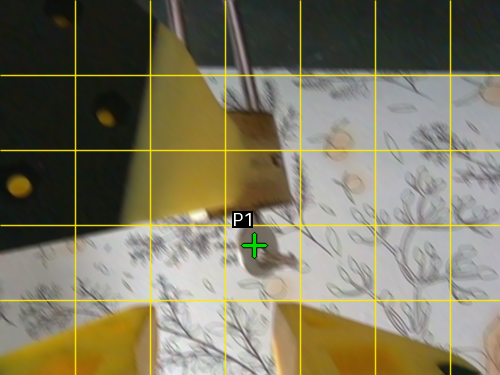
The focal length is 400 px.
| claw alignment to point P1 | right: 1 cm / up: 1 cm |
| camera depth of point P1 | 10 cm |
